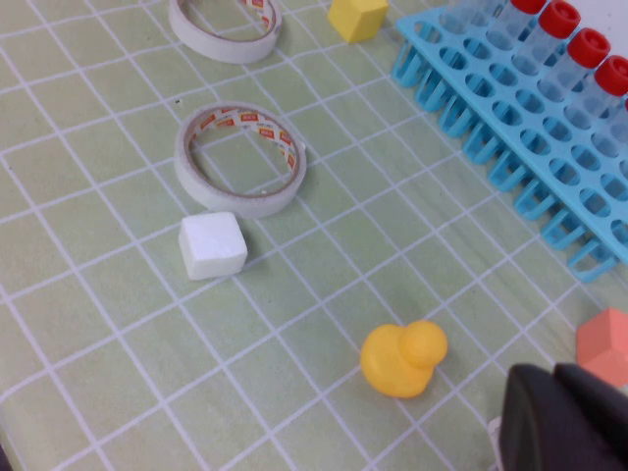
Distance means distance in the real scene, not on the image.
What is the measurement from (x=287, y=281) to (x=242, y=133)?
0.13 meters

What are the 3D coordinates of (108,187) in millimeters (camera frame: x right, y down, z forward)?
(-132, -37, 398)

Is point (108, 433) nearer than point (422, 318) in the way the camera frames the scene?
Yes

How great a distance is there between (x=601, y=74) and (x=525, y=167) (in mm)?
94

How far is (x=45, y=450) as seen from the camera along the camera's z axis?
0.30 metres

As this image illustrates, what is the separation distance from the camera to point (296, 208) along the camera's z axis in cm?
43.6

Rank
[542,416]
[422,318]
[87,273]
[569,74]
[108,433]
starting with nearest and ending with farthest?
[542,416] → [108,433] → [87,273] → [422,318] → [569,74]

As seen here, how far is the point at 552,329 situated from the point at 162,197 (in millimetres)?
302

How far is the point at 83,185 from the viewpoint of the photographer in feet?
1.29

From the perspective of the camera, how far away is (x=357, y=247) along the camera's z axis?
43.4cm

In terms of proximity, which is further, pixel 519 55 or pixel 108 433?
pixel 519 55

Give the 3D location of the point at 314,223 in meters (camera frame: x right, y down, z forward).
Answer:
(0.006, -0.014, 0.434)

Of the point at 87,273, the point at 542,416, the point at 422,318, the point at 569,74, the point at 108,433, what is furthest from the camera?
the point at 569,74

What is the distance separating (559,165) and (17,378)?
0.42 metres

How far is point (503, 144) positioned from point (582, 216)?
0.317 feet

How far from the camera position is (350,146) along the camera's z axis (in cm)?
48.6

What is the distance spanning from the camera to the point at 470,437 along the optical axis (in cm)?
38.0

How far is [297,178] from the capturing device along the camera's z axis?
1.408 ft

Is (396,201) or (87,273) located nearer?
(87,273)

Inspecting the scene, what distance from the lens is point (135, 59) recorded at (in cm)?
46.3

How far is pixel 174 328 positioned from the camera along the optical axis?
35.9 cm

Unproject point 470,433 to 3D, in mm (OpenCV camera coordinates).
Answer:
(105, 122, 382)

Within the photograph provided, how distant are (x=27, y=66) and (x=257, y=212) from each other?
197mm
